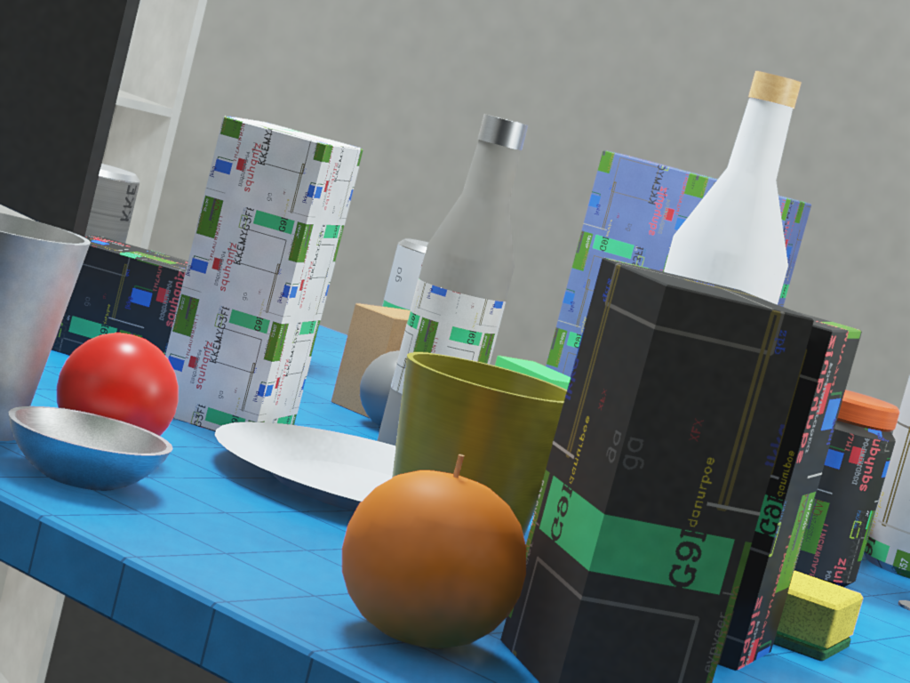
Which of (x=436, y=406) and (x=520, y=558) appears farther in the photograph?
(x=436, y=406)

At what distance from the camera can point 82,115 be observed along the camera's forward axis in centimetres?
115.3

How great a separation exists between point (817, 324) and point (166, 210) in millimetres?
3300

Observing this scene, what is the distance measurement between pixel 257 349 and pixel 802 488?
1.254 ft

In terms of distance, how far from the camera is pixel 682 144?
478.4cm

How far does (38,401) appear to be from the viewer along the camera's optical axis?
3.966ft

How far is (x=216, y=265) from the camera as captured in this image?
1249mm

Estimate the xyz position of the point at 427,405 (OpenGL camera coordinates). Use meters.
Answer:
(-0.013, -0.031, -0.991)

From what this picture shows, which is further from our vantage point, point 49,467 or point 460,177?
point 460,177

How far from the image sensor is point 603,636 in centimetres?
86.7

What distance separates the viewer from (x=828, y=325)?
3.300ft

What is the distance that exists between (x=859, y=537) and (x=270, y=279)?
40.0 centimetres

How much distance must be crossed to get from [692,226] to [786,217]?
0.852 ft

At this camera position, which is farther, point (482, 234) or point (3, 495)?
point (482, 234)

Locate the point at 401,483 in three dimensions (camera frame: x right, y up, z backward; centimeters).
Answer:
(-2.4, -6.2, -88.4)

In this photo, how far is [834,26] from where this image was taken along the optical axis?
4925mm

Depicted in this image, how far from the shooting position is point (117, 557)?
3.009 ft
